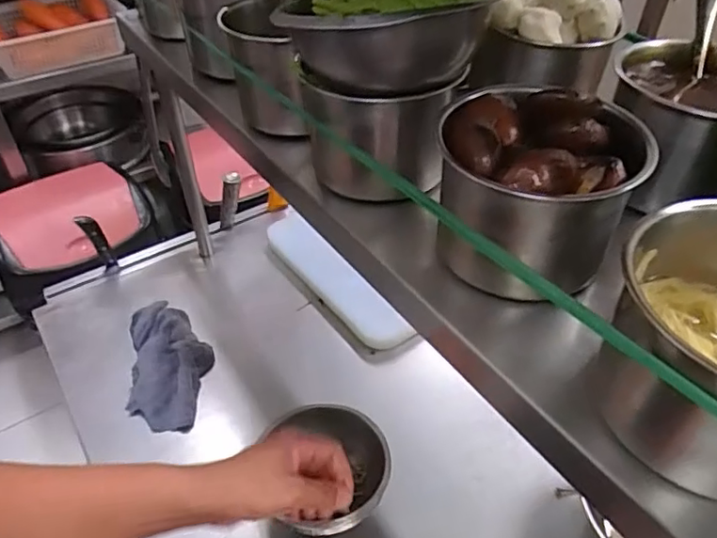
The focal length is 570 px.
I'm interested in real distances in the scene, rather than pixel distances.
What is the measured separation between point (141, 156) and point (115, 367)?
1.014 meters

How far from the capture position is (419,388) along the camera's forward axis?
2.648 ft

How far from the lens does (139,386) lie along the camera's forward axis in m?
0.770

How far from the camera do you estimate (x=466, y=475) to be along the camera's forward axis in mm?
703

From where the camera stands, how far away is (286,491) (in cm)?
48.0

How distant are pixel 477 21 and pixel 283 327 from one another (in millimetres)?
636

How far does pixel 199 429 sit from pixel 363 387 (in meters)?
0.234

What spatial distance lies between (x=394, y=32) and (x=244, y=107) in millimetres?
247

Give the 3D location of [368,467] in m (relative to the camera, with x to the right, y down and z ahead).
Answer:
(0.012, 0.237, 0.679)

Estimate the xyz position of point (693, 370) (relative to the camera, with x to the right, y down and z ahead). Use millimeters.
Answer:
(138, 42, 235)

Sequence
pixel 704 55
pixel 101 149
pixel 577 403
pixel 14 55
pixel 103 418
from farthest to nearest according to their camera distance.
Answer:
pixel 101 149
pixel 14 55
pixel 103 418
pixel 704 55
pixel 577 403

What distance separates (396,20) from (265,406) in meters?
0.621

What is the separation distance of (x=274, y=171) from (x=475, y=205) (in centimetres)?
22.6

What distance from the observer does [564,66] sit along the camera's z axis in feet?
1.474

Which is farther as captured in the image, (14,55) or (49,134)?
(49,134)

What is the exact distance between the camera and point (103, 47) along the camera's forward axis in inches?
57.89

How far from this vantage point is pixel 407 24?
0.316 meters

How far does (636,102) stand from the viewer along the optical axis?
0.376 m

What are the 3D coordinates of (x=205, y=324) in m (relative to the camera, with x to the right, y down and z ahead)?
(-0.239, 0.087, 0.890)

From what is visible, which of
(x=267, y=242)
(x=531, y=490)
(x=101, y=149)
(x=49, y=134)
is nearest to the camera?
(x=531, y=490)

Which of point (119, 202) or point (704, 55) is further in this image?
point (119, 202)

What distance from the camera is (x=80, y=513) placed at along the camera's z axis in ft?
1.397

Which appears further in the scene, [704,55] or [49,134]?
[49,134]
